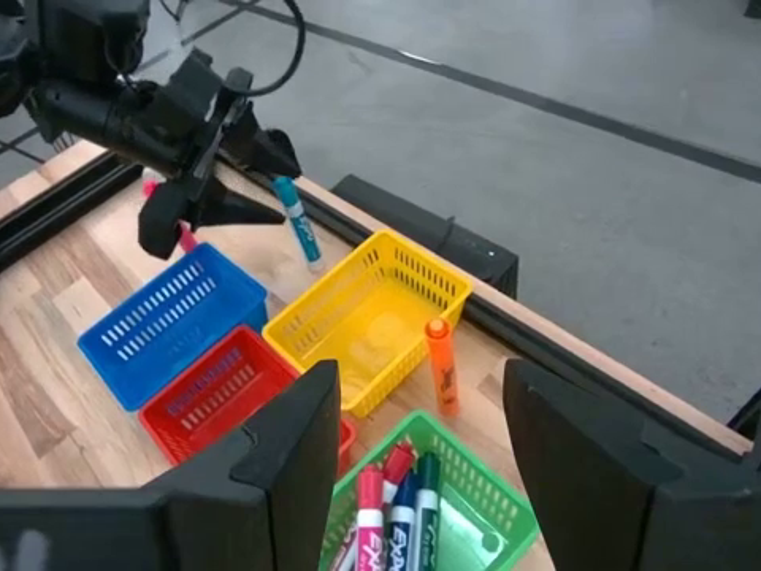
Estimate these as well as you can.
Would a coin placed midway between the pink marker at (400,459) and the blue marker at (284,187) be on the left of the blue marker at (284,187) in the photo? No.
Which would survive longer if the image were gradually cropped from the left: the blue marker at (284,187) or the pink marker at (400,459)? The pink marker.
